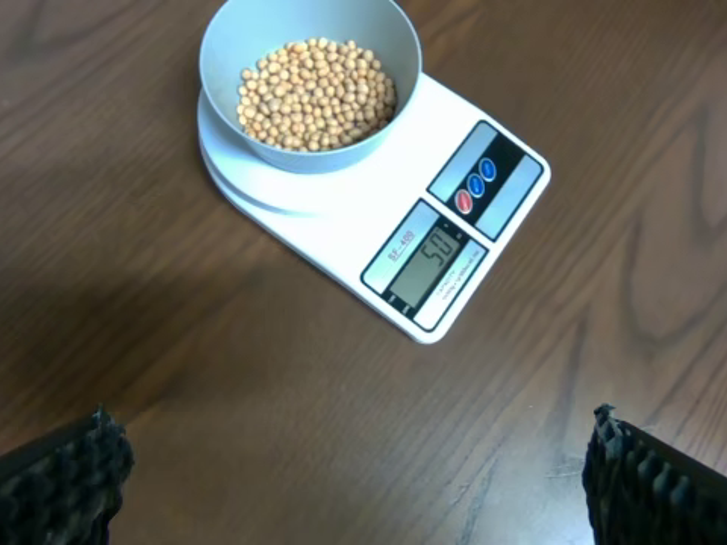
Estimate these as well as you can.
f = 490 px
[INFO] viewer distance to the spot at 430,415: 29.7 cm.
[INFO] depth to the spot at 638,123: 36.7 cm.
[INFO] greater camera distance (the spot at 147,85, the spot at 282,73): The spot at 147,85.
